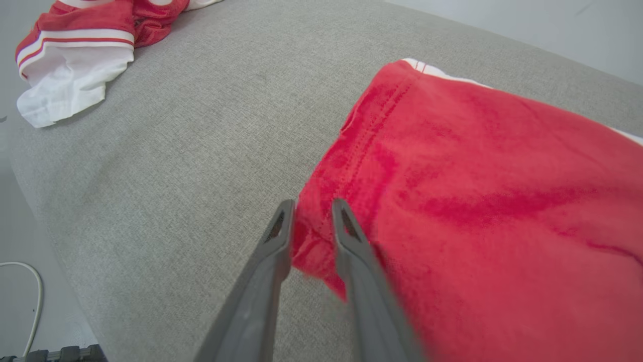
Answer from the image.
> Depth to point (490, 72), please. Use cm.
I'd estimate 20.8 cm.
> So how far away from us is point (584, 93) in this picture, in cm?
I'd say 19.1 cm.
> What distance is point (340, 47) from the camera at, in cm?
24.3 cm.
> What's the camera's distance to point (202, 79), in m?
Maybe 0.236 m.
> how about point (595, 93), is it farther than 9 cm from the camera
Yes
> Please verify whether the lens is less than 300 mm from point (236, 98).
Yes
